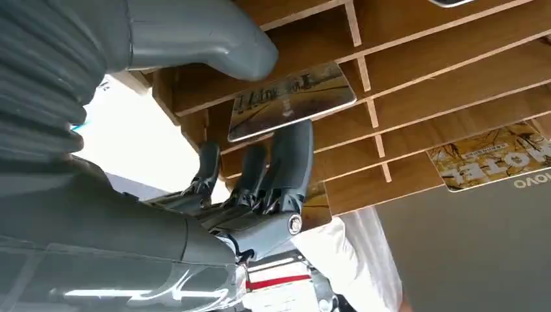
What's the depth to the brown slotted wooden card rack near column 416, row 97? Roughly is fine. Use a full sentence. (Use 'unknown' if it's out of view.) The camera is separated from the brown slotted wooden card rack near column 416, row 97 by 0.16 m.
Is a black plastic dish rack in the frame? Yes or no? No.
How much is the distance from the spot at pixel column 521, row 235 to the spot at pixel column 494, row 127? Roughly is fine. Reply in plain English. Straight-line distance, the spot at pixel column 521, row 235 to the spot at pixel column 494, row 127: 0.19 m.
